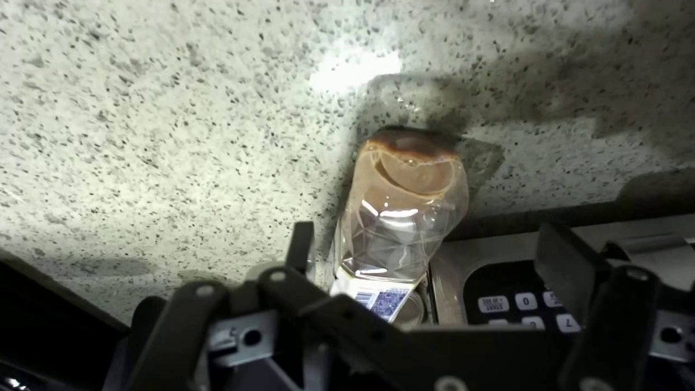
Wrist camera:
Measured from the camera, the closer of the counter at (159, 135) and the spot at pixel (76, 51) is the spot at pixel (76, 51).
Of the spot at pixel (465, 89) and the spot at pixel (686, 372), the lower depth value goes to the spot at pixel (686, 372).
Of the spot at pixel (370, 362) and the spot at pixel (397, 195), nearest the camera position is the spot at pixel (370, 362).
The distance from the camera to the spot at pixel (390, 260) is 0.24 m.
